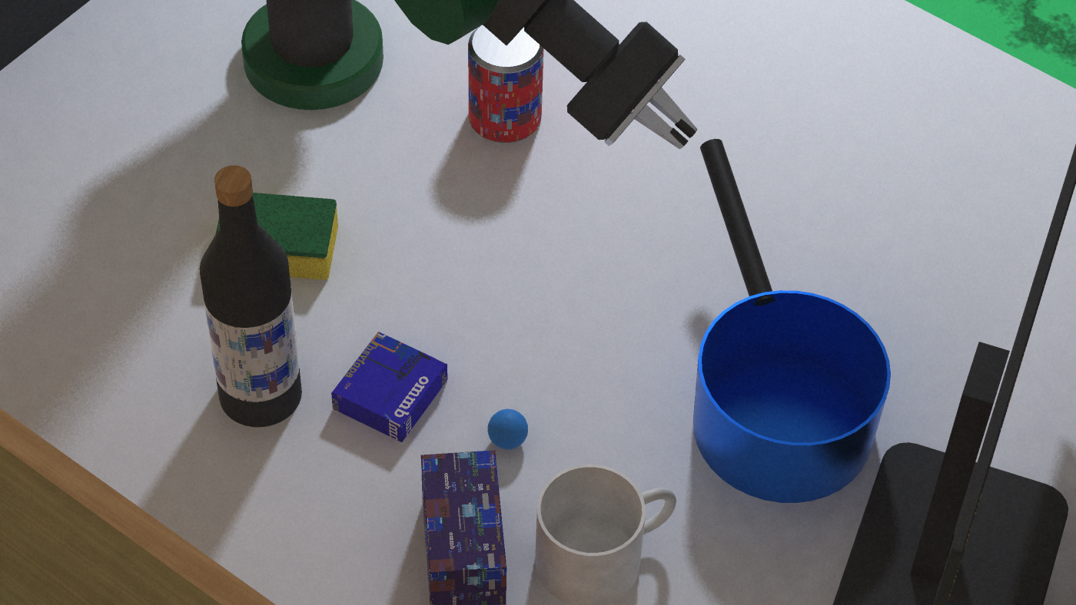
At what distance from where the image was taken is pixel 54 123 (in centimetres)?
229.8

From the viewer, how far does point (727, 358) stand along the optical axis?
2110 mm

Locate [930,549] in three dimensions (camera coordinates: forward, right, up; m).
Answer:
(1.943, 0.334, -0.210)

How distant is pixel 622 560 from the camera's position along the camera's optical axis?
1922 millimetres

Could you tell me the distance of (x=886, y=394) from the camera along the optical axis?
1997 mm

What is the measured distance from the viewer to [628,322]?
2.158 metres

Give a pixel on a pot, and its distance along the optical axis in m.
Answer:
(783,377), 2.118 m

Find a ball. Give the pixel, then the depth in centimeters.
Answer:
(507,429), 204.0 centimeters

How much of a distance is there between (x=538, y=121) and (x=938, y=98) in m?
0.415

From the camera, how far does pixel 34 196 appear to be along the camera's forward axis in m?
2.238

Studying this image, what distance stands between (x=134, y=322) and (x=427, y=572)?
1.290 feet

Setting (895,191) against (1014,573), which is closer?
(1014,573)

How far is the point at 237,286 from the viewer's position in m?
1.922

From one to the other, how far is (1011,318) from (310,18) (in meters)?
0.741

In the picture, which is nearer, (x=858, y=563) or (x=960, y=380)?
(x=858, y=563)

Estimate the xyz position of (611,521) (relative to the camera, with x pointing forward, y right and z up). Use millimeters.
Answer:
(2014, 65, -194)

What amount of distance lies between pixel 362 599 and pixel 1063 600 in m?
0.608

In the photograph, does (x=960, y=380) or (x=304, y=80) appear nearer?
(x=960, y=380)

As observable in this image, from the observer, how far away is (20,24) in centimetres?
233.0
